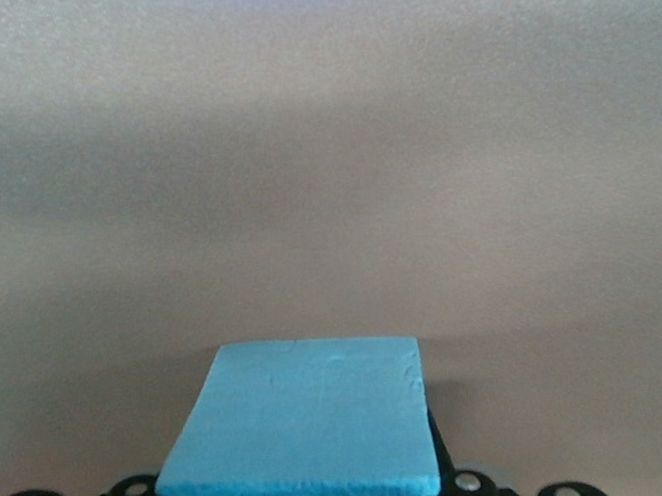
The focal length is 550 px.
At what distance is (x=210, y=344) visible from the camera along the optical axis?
0.547ft

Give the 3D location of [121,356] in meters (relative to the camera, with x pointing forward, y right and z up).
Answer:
(0.171, -0.064, -0.033)

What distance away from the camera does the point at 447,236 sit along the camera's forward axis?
14.8 centimetres

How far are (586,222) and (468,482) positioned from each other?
2.97 inches

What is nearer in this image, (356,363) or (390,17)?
(390,17)

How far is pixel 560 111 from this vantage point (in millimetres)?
134

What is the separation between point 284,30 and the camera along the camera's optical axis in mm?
131

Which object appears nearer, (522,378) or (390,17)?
(390,17)

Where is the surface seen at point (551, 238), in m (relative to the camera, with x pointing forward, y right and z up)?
(0.146, 0.061, 0.003)

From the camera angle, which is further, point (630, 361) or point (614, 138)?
point (630, 361)

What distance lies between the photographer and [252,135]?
142 mm

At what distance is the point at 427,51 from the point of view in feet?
0.43

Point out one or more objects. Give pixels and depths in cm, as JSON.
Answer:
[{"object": "light blue block", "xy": [301, 434], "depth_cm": 12.5}]

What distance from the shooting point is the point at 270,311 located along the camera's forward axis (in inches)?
6.33

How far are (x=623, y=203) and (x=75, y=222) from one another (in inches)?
5.93

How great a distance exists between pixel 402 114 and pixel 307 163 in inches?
1.10

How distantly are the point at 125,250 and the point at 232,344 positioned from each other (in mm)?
41

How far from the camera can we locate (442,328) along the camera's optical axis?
159 millimetres
